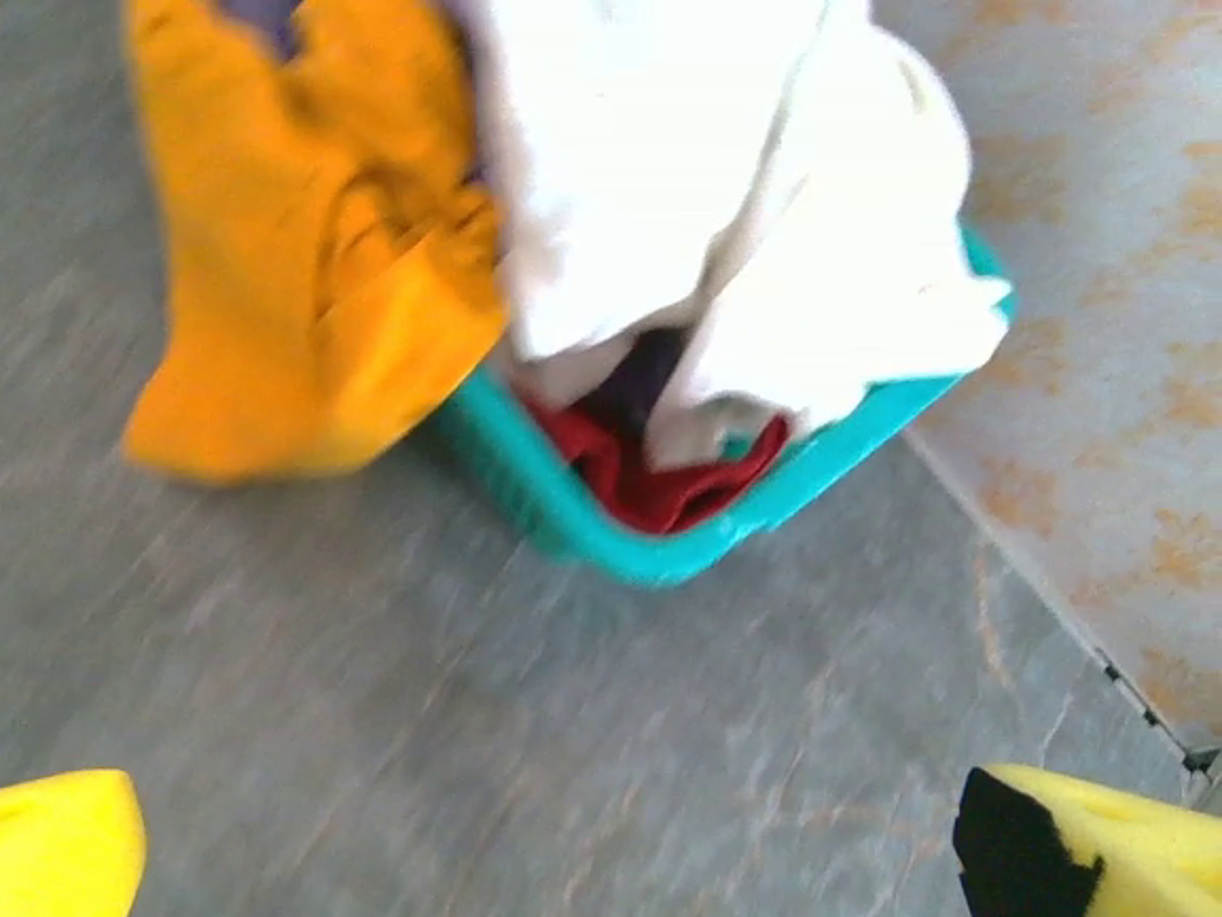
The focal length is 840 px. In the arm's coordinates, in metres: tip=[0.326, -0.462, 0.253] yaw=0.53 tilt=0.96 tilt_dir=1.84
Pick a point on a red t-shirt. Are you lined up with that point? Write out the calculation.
Red t-shirt: at (663, 481)
Where the gripper would land if it went straight down: (335, 881)
Gap right in the image ≈ 0.094 m
Gap up in the image ≈ 0.126 m
Image right, in the arm's axes = (cos(yaw), sin(yaw)) = (cos(0.53), sin(0.53)) = (0.863, 0.506)
Image up, in the arm's axes = (-sin(yaw), cos(yaw)) = (-0.506, 0.863)
Move = gap right * image right + gap up * image up = 0.094 * (0.863, 0.506) + 0.126 * (-0.506, 0.863) = (0.017, 0.156) m
Target = tip + move = (0.326, -0.462) + (0.017, 0.156) = (0.343, -0.306) m
Length of the move = sqrt(0.017^2 + 0.156^2) = 0.157 m
Lined up (within 0.02 m)? 0.157 >= 0.02, so no
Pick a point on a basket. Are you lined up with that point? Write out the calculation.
Basket: at (545, 492)
Where the gripper would land if it went straight down: (335, 881)
Gap right in the image ≈ 0.044 m
Gap up in the image ≈ 0.109 m
Image right, in the arm's axes = (cos(yaw), sin(yaw)) = (cos(0.53), sin(0.53)) = (0.863, 0.506)
Image up, in the arm's axes = (-sin(yaw), cos(yaw)) = (-0.506, 0.863)
Move = gap right * image right + gap up * image up = 0.044 * (0.863, 0.506) + 0.109 * (-0.506, 0.863) = (-0.017, 0.116) m
Target = tip + move = (0.326, -0.462) + (-0.017, 0.116) = (0.309, -0.346) m
Length of the move = sqrt((-0.017)^2 + 0.116^2) = 0.117 m
Lined up (within 0.02 m)? 0.117 >= 0.02, so no
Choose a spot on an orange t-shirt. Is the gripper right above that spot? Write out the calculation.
Orange t-shirt: at (301, 246)
Where the gripper would land if it went straight down: (335, 881)
Gap right in the image ≈ -0.040 m
Gap up in the image ≈ 0.189 m
Image right, in the arm's axes = (cos(yaw), sin(yaw)) = (cos(0.53), sin(0.53)) = (0.863, 0.506)
Image up, in the arm's axes = (-sin(yaw), cos(yaw)) = (-0.506, 0.863)
Move = gap right * image right + gap up * image up = -0.040 * (0.863, 0.506) + 0.189 * (-0.506, 0.863) = (-0.130, 0.143) m
Target = tip + move = (0.326, -0.462) + (-0.130, 0.143) = (0.196, -0.319) m
Length of the move = sqrt((-0.130)^2 + 0.143^2) = 0.193 m
Lined up (within 0.02 m)? 0.193 >= 0.02, so no
